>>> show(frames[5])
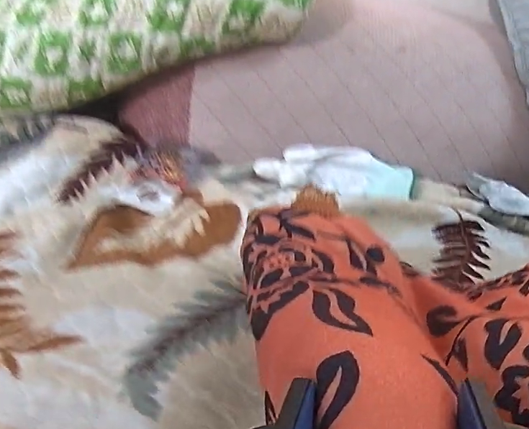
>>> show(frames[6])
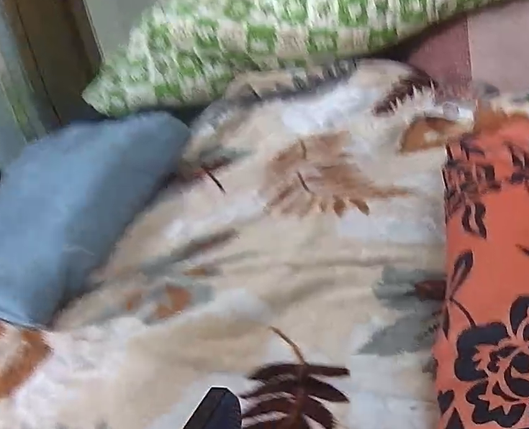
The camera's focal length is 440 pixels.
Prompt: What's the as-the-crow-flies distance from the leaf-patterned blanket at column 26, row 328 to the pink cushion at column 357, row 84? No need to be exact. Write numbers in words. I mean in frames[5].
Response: forty-one centimetres

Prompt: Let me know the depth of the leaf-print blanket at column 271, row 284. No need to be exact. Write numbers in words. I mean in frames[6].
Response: thirty-two centimetres

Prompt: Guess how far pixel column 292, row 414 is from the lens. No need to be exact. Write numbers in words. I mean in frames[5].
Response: ten centimetres

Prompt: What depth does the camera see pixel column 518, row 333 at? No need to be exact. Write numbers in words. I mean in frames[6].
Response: seventeen centimetres

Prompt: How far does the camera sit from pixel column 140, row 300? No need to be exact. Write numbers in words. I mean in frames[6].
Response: thirty-six centimetres

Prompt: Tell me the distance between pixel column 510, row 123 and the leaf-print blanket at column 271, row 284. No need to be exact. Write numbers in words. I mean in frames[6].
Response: twenty-two centimetres

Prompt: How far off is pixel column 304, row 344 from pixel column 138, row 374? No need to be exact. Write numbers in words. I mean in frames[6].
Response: eleven centimetres

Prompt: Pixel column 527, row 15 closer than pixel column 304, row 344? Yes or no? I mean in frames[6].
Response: no

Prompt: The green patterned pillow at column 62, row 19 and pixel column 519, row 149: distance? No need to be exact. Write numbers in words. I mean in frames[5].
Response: fifty-five centimetres

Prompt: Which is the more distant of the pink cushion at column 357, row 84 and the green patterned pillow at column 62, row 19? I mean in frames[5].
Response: the pink cushion

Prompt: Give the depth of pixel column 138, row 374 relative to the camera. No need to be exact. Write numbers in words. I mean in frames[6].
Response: twenty-eight centimetres

